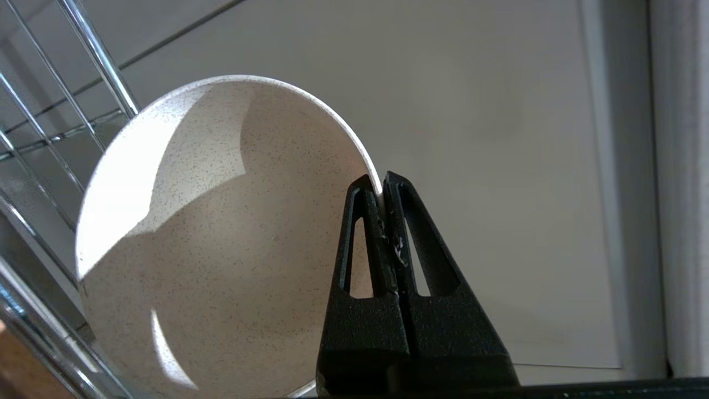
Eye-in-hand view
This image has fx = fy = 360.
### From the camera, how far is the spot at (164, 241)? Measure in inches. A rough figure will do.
~7 in

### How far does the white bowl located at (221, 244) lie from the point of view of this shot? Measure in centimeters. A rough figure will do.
~18 cm

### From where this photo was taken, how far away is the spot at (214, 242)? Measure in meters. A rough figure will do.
~0.18 m

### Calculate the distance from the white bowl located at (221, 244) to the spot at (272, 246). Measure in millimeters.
~26 mm

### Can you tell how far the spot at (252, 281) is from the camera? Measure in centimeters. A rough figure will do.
~18 cm

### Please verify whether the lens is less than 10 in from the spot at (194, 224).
Yep

